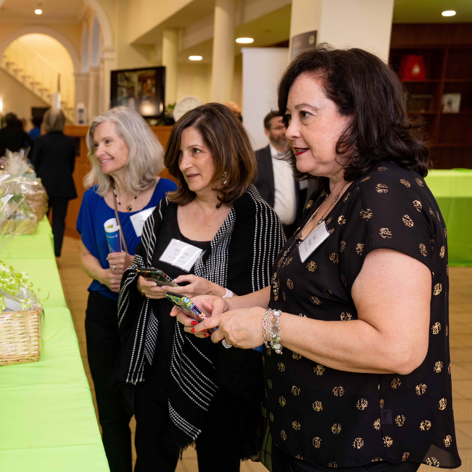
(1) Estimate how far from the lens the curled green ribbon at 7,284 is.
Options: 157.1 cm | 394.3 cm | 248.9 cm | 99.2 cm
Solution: 248.9 cm
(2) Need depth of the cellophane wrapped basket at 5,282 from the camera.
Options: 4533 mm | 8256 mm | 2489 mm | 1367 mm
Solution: 2489 mm
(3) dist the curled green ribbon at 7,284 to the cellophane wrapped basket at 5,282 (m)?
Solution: 0.010 m.
